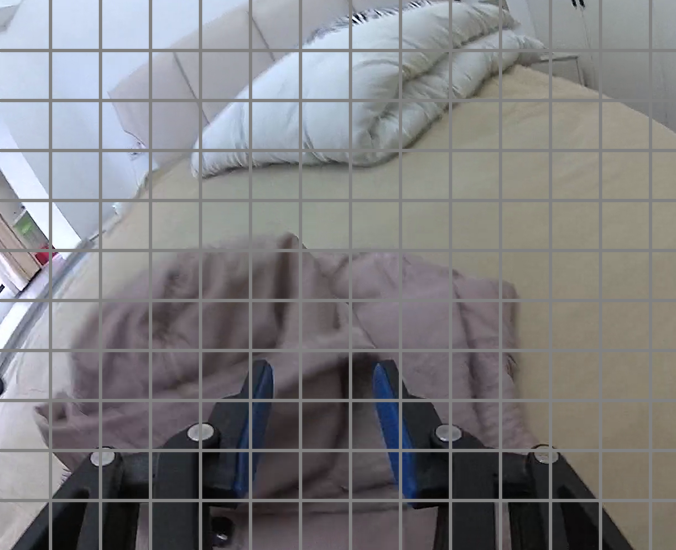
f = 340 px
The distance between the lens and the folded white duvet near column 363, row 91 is 53.3 cm.
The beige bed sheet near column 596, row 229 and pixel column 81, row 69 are 242.5 cm apart.
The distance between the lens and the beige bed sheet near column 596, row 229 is 27.5 cm.
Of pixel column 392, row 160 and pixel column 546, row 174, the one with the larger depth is pixel column 392, row 160.
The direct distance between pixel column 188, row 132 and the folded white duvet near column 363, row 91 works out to 138.7 cm.
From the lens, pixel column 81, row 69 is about 133.8 cm away.
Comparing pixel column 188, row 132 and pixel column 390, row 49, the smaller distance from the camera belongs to pixel column 390, row 49.
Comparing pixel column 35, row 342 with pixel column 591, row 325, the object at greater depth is pixel column 35, row 342.
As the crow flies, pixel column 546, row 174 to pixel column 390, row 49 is 39.6 cm.
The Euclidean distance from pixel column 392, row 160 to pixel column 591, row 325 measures 45.1 cm.
